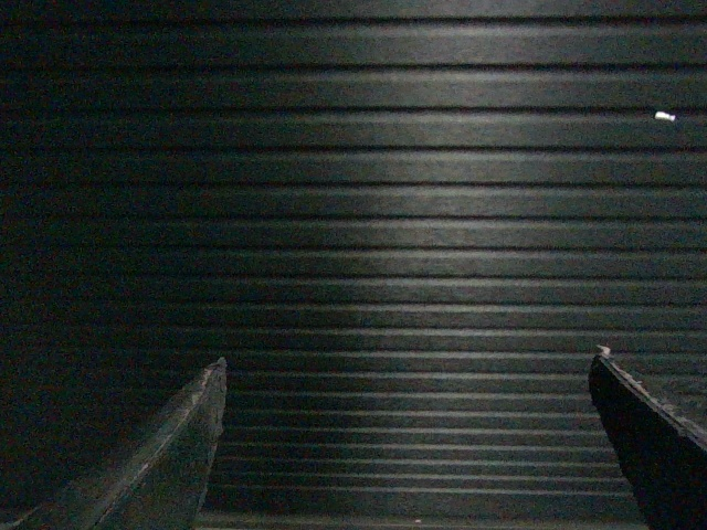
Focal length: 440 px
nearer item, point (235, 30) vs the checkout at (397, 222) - point (235, 30)
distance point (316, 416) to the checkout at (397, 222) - 0.198 m
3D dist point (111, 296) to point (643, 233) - 0.368 m
